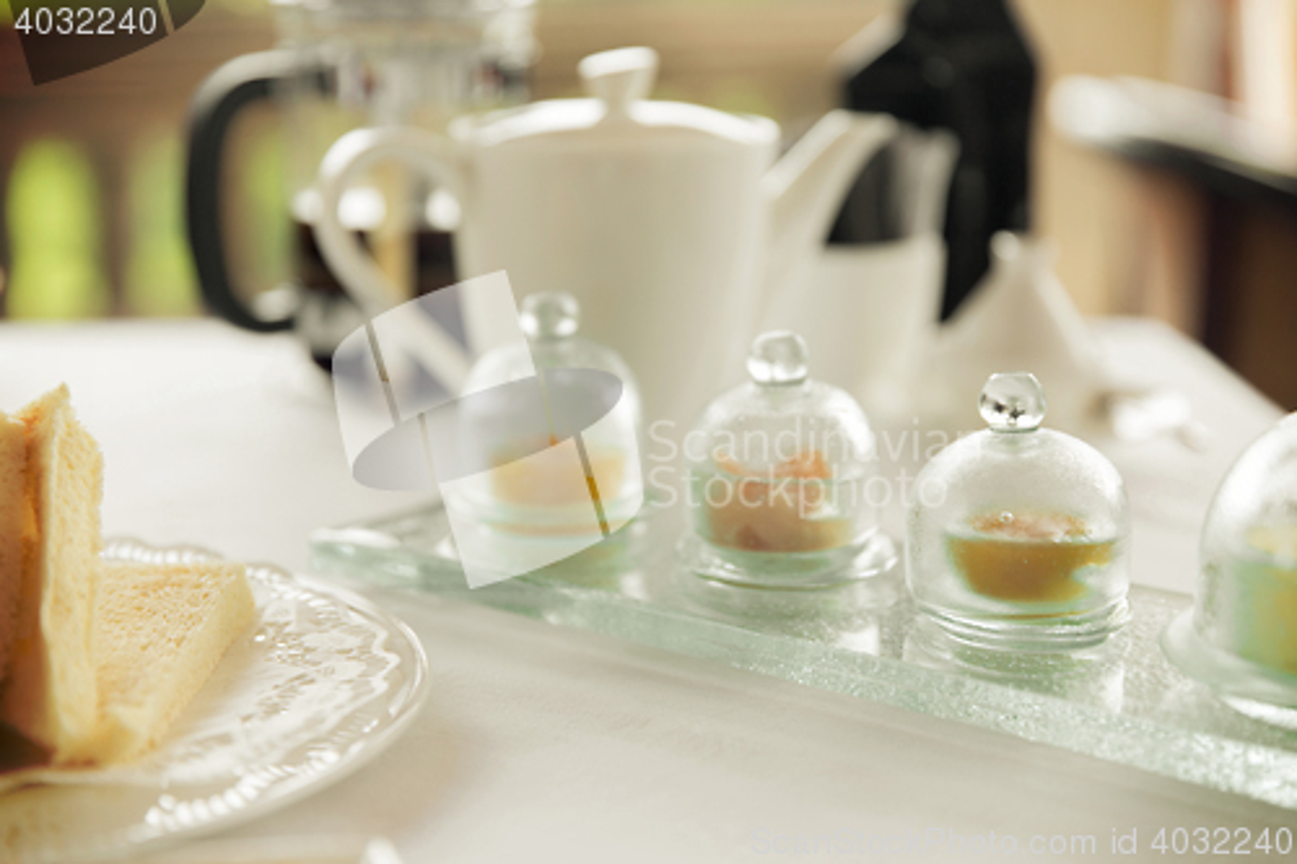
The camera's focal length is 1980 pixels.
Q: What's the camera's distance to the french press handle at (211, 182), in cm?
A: That's 86.6cm.
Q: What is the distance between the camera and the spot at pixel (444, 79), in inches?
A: That's 33.8in.
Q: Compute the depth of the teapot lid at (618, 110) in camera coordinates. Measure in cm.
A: I'd estimate 75.2cm.
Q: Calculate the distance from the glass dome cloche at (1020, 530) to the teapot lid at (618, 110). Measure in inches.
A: They're about 11.0in apart.
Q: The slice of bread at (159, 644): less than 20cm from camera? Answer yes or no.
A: No.
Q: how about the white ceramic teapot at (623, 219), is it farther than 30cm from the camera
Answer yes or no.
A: Yes.
